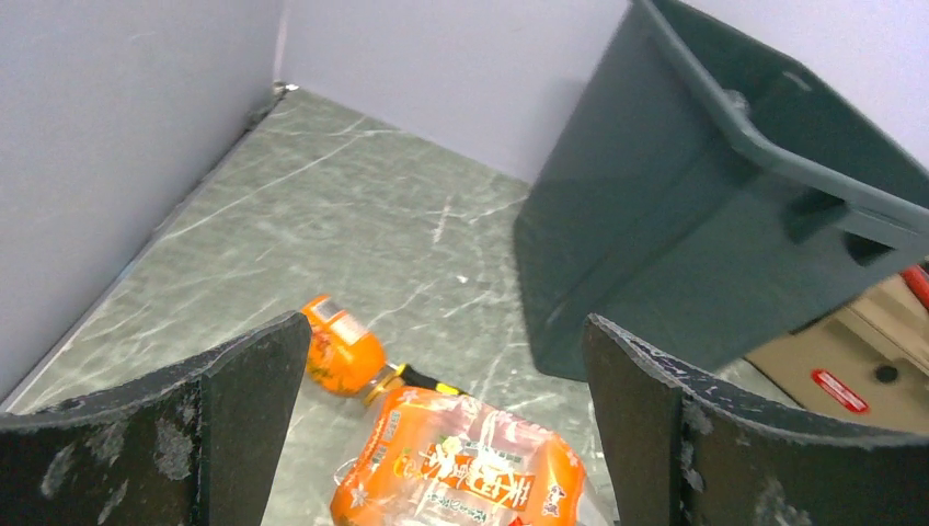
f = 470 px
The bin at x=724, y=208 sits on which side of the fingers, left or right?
For alignment with the bin at x=724, y=208, the direction of travel is right.
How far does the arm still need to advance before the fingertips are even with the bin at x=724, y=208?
The along-axis distance from the fingertips to the bin at x=724, y=208 works out to 167 millimeters.
